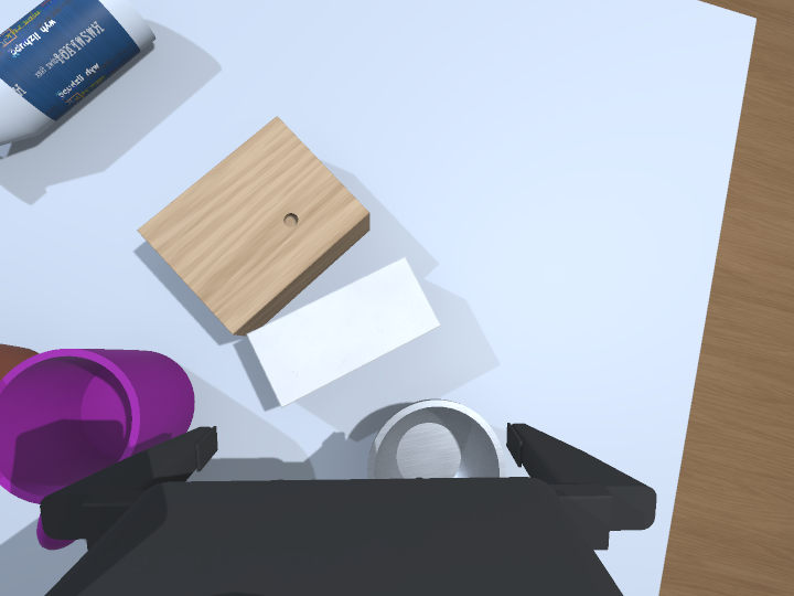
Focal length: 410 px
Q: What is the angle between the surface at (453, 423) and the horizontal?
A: approximately 51°
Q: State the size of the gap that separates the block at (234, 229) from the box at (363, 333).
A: approximately 0.5 centimetres
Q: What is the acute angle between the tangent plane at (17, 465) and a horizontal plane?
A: approximately 90°
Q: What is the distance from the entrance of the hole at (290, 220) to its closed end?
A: approximately 0.5 centimetres
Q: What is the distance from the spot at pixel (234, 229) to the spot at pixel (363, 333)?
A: approximately 10.8 centimetres
